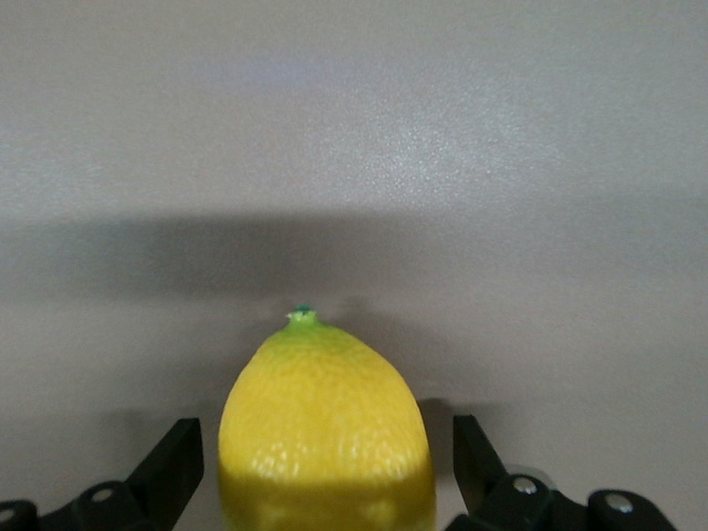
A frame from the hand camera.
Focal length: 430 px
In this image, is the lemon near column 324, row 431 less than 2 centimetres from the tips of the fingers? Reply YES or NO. NO.
